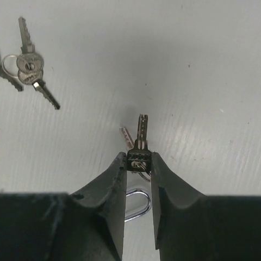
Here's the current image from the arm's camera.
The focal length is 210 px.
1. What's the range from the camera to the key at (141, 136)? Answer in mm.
154 millimeters.
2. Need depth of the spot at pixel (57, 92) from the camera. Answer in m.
0.177 meters.
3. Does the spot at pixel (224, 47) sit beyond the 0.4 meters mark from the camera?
No.
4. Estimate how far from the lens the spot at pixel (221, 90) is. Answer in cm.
17.2 centimeters.
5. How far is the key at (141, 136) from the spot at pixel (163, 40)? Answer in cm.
8.1 centimeters.
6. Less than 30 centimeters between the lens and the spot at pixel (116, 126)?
Yes.
